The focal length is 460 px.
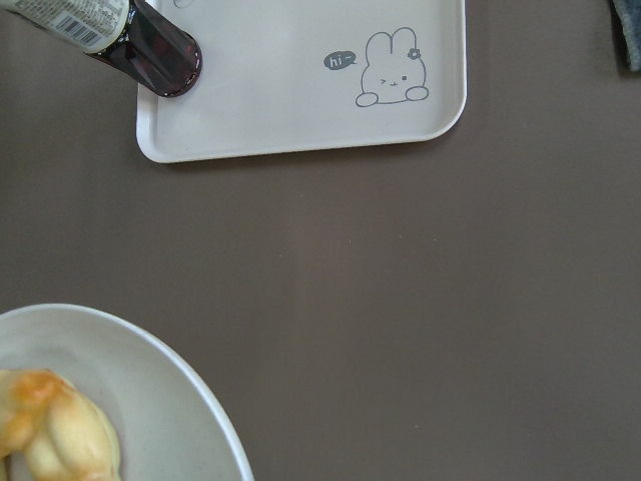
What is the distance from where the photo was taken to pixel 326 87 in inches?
15.77

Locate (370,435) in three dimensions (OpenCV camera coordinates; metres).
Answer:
(0.038, 0.156, 0.368)

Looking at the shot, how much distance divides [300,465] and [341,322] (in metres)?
0.124

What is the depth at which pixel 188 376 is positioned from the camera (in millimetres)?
191

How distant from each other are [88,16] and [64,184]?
0.227m

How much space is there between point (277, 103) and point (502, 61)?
0.617 ft

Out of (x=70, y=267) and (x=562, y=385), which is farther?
(x=70, y=267)

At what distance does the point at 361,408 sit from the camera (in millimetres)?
372

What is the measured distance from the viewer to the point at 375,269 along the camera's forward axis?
376 millimetres

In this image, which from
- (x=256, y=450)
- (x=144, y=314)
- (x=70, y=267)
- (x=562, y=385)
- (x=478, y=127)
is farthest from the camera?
(x=70, y=267)

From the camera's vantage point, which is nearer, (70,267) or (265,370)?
(265,370)

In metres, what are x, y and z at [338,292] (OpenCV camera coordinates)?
(0.014, 0.044, 0.385)

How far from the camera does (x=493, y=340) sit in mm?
343

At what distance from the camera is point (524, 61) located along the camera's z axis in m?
0.349

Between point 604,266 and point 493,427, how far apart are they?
140 mm

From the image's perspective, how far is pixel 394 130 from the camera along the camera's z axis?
0.377 m

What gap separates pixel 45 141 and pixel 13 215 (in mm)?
91

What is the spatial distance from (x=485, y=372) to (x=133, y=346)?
0.830 ft

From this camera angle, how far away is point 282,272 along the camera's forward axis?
1.322ft

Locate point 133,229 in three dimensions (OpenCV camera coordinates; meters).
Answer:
(-0.187, -0.009, 0.460)

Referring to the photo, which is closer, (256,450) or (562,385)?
(562,385)

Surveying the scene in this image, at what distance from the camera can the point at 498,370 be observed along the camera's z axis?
340 mm

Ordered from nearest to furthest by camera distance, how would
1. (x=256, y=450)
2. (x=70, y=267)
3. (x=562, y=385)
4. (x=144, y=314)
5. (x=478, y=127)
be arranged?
1. (x=562, y=385)
2. (x=478, y=127)
3. (x=256, y=450)
4. (x=144, y=314)
5. (x=70, y=267)
